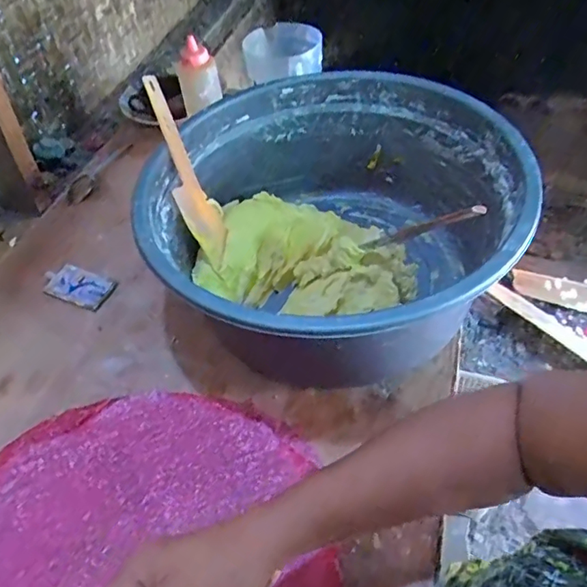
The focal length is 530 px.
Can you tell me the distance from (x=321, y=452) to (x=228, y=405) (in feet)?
0.370

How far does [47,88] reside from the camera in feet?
3.395

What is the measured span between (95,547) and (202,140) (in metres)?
0.462

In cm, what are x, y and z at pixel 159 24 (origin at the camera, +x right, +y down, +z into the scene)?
(-33.6, -67.3, 132.9)

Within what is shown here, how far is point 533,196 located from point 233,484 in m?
0.395

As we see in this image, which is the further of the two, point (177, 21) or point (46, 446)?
point (177, 21)

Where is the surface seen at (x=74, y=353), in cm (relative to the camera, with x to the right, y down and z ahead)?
(-26.2, 7.1, 63.4)

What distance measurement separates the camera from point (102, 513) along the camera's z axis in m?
0.500

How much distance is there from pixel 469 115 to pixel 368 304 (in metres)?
0.243

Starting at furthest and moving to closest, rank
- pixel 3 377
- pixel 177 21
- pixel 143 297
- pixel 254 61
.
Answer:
pixel 177 21 > pixel 254 61 > pixel 143 297 > pixel 3 377

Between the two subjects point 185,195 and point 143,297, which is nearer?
point 185,195

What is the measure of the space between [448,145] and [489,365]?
1.222 meters

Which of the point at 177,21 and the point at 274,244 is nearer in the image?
the point at 274,244

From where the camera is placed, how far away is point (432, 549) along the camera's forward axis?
0.465 metres

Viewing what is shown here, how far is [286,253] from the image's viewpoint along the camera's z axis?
0.670 meters

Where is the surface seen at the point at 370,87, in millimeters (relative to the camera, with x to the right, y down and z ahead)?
(96, -254, 655)

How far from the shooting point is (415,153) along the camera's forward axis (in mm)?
676

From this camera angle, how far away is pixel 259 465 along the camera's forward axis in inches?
20.27

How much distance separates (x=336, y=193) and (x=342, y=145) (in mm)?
72

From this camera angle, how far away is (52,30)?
100.3cm

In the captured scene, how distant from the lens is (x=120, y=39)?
3.968ft

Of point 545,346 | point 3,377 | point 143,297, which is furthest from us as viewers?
point 545,346

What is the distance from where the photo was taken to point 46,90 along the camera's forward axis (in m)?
1.034
